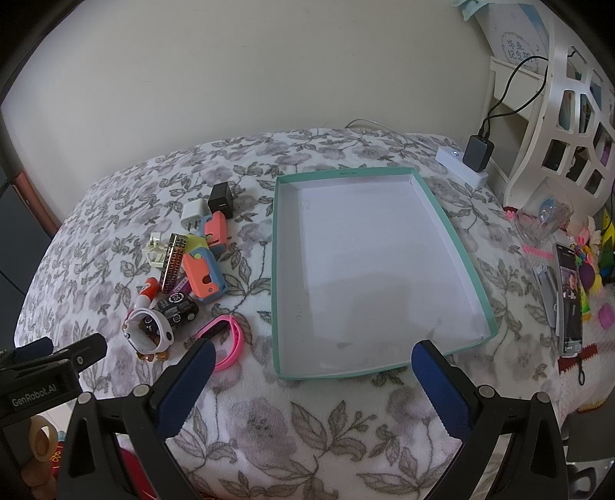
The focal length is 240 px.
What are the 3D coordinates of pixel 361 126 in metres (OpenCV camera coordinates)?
(0.125, -0.362, 0.506)

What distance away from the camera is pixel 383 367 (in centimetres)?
20.0

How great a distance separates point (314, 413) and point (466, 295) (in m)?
0.212

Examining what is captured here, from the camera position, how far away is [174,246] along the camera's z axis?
10.05 inches

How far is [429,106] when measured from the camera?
0.428m

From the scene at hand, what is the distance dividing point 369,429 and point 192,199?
0.439 metres

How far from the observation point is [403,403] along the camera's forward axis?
18.5cm

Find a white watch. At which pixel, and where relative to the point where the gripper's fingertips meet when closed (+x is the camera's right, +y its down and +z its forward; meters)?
[150, 327], offset (-0.176, 0.025, 0.080)

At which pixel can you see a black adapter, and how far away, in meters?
(477, 154), 0.310 meters

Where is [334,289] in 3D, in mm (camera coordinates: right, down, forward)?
(25, 20, 257)

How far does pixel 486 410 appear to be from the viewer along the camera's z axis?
5.1 centimetres

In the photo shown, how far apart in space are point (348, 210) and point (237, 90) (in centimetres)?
43.8

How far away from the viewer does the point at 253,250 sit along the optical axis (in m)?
0.301

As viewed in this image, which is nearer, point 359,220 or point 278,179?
point 359,220

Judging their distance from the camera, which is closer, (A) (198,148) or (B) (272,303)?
(B) (272,303)

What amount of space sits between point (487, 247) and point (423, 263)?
0.123 metres

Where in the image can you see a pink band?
(227,340)

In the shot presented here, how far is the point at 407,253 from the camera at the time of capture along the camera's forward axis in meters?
0.275

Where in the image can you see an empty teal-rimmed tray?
(482, 296)

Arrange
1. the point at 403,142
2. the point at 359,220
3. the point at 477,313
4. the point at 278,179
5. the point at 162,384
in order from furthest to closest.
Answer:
the point at 403,142 > the point at 278,179 > the point at 359,220 > the point at 477,313 > the point at 162,384

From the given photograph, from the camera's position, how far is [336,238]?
0.973 feet

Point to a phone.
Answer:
(569, 300)

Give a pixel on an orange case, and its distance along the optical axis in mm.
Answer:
[204,275], 256 mm
